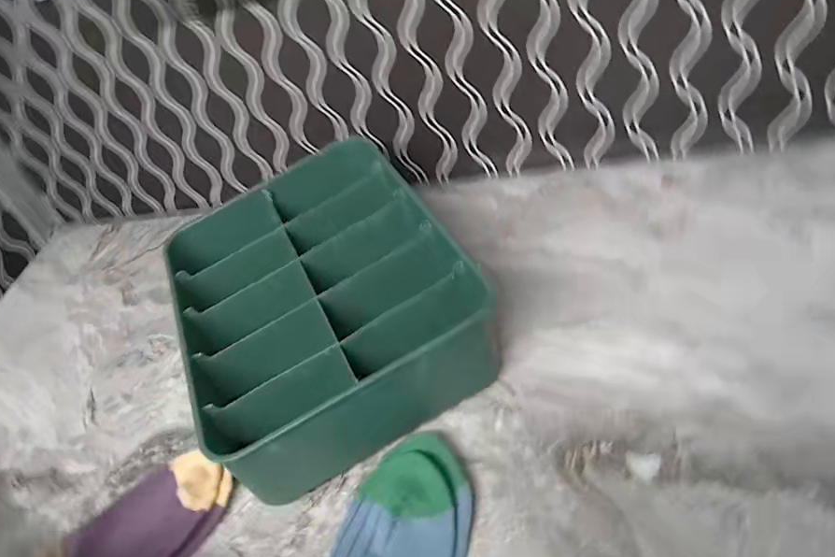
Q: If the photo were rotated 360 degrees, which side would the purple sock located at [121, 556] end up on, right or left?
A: left
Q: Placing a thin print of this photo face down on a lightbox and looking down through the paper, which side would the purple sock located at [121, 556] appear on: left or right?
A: right
